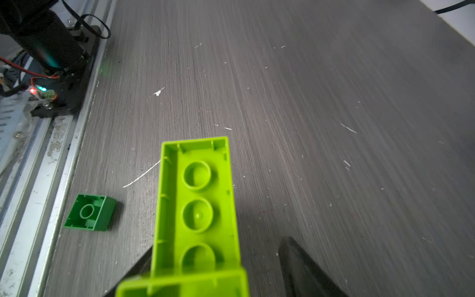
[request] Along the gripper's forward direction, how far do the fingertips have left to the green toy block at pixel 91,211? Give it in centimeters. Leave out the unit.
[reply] 7.0
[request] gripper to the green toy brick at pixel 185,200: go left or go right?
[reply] left
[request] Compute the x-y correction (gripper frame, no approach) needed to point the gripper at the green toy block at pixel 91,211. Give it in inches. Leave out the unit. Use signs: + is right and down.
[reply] (-5.9, 1.9)
